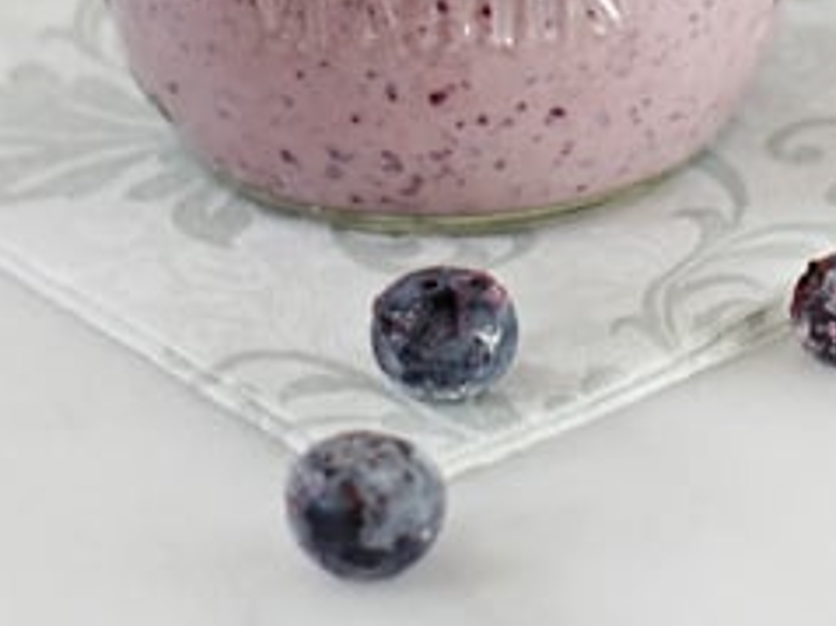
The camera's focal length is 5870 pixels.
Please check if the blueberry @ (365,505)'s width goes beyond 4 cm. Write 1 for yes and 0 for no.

0

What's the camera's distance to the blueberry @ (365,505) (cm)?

Looks like 59.3 cm.

